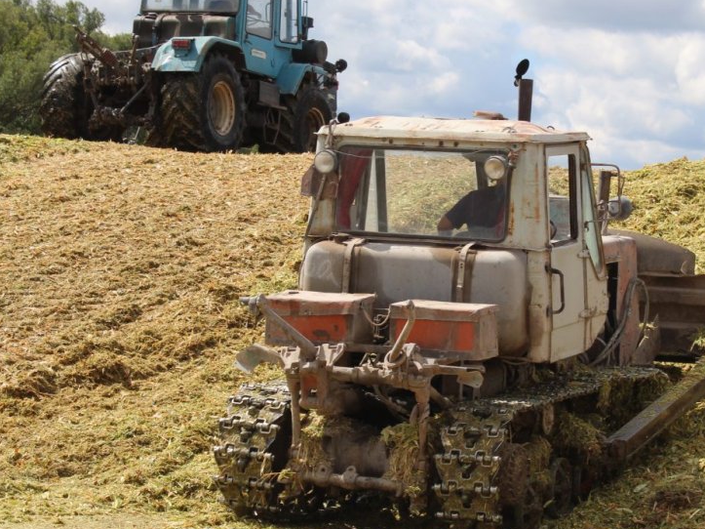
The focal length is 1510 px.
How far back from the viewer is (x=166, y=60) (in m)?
21.3

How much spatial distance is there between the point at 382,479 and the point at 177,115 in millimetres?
13059

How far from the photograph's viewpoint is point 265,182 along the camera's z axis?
1823 centimetres

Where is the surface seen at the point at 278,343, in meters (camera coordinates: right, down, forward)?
(-0.44, 0.47, 9.02)

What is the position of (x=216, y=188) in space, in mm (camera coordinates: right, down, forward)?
(-1596, -890, 17804)

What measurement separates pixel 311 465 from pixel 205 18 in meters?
14.6

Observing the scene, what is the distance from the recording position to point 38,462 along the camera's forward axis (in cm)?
1102

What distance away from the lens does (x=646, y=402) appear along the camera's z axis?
38.2 ft

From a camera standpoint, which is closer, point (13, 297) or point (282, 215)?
point (13, 297)

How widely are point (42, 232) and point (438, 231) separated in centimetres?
742

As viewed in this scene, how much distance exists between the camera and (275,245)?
1586 cm

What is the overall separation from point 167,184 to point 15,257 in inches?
117

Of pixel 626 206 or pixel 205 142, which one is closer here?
pixel 626 206

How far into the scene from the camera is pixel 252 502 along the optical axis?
9250 millimetres

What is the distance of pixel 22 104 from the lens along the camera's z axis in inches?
1495

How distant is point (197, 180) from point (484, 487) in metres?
10.3

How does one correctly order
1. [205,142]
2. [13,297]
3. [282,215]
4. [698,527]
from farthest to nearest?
[205,142] > [282,215] > [13,297] > [698,527]

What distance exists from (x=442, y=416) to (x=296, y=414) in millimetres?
867

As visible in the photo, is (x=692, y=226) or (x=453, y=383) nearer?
(x=453, y=383)

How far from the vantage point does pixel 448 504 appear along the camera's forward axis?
8676mm

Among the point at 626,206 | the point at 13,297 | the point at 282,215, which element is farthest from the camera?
the point at 282,215

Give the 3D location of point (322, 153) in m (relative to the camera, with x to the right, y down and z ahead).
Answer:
(-0.19, -0.71, 9.70)

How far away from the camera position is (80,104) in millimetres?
22813
